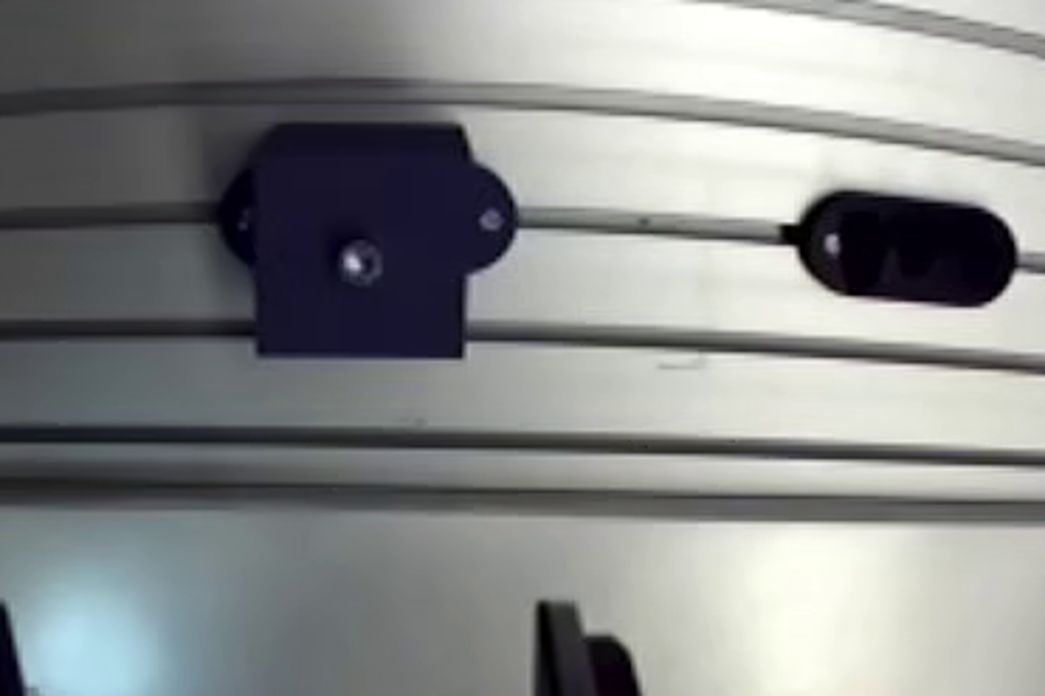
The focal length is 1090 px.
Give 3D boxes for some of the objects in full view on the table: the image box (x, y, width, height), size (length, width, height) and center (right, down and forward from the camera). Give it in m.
1. dark blue square block: [223, 124, 292, 234], [0.112, 0.078, 0.076], [-0.059, -0.045, 0.397] m
2. black oval plastic part: [800, 192, 217, 115], [0.094, 0.040, 0.034], [0.164, -0.045, 0.439] m

